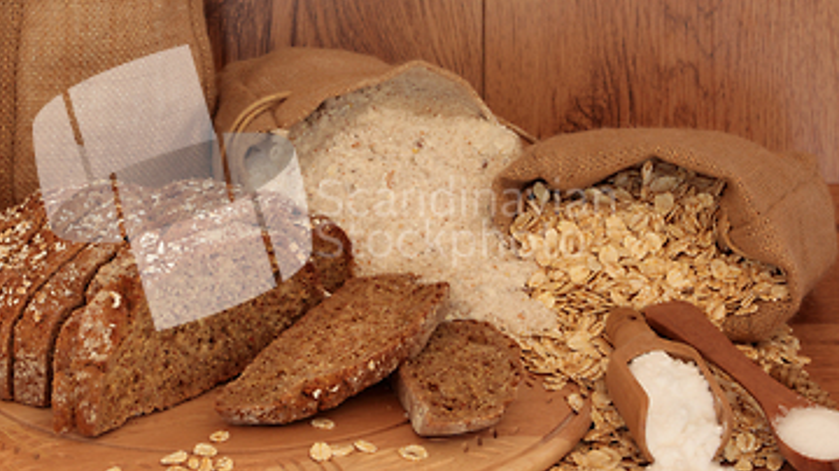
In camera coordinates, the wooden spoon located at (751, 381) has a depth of 72.4 cm.
